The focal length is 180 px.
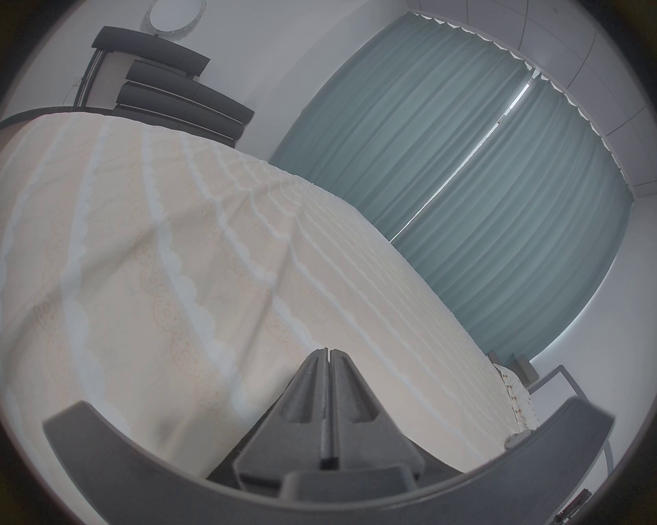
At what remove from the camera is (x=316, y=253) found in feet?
0.934

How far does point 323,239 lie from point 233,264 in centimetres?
21.7

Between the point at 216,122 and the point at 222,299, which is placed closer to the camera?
the point at 222,299

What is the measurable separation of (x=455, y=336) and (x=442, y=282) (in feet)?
2.479

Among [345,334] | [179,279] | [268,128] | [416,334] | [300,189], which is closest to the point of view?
[179,279]

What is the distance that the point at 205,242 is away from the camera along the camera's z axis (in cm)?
14.8

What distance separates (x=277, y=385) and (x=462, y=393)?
41.1 cm

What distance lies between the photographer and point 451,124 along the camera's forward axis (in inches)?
39.36

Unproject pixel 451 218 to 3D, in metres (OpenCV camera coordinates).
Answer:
(0.916, -0.325, 1.141)

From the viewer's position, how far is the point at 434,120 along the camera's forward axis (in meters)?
1.060

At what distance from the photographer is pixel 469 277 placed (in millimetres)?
1122

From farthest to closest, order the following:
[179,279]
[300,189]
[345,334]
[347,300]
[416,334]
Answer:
[300,189] → [416,334] → [347,300] → [345,334] → [179,279]

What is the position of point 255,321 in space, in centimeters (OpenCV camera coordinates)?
(-5.5, 4.5, 12.6)

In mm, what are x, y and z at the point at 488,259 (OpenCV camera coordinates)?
(1193, -20, 1038)

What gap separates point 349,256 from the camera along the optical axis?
0.381 metres

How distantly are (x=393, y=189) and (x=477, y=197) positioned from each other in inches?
25.82

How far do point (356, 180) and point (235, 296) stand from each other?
1545 mm

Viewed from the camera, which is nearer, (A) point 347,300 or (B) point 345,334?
(B) point 345,334

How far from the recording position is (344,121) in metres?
1.417

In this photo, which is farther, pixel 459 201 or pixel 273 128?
pixel 273 128

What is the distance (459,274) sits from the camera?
1.157 meters

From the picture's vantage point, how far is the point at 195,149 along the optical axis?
247 mm

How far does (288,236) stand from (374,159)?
57.14 inches
